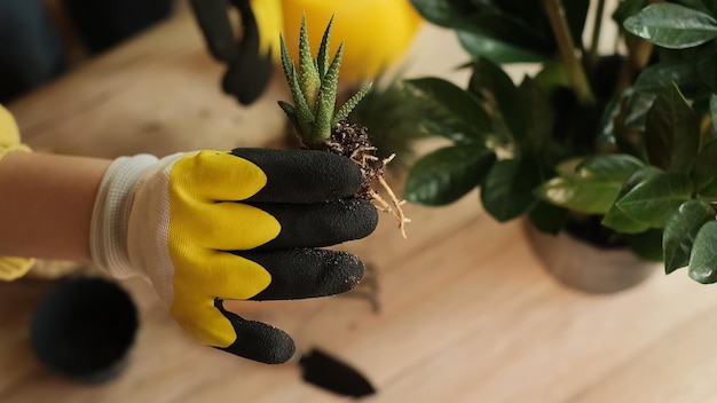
How much is the width of the gardening glove at pixel (233, 236) (inches)? Roughly is fine. Digits only. Answer: 5
How long would the exposed root at pixel (369, 167) be if I held it up to a ruler (inches)? Roughly is fine. Digits only. Answer: 3
What's the succulent plant at pixel (315, 88)'s width (inches)? Roughly is fine. Digits only. Answer: 2
Does the exposed root at pixel (369, 167) fit in 0.53 inches of space side to side? Answer: no
Tell me the actual length of the white glove cuff at pixel (116, 214). I need it in inches. Roughly is fine. Digits only. Answer: 3
How far away does the gardening glove at pixel (233, 236) sit from the point where this was shot (inches)? Roughly is fine. Digits only. Answer: 26
